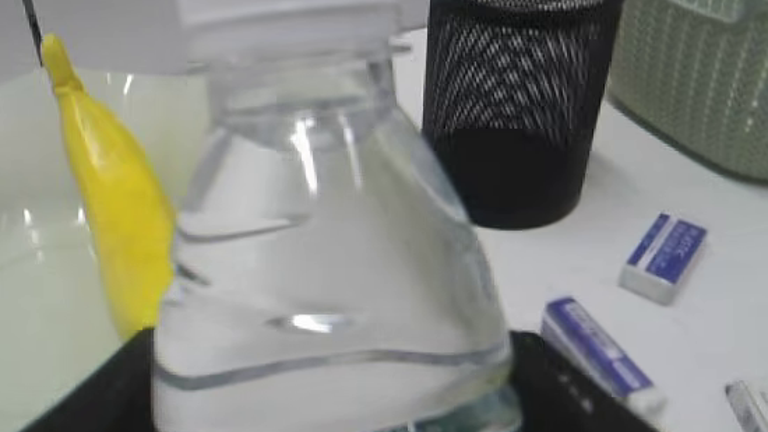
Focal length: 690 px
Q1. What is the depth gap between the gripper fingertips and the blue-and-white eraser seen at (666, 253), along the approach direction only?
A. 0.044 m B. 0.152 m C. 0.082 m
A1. B

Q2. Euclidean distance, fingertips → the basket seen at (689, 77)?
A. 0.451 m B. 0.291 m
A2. B

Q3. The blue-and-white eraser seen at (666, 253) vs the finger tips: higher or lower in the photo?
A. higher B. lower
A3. A

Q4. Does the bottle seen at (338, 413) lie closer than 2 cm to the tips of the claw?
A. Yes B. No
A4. B

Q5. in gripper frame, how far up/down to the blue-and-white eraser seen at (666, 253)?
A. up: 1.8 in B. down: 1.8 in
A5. B

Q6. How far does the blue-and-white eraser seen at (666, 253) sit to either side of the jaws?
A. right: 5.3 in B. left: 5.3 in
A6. A

